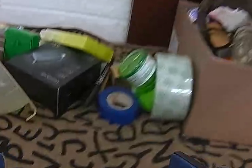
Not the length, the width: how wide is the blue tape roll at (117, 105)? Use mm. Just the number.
56

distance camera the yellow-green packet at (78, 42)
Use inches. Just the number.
15.2

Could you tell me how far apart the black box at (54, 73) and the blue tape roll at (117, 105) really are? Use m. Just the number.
0.095

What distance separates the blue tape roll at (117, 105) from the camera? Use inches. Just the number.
13.6

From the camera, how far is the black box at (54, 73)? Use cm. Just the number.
33.6

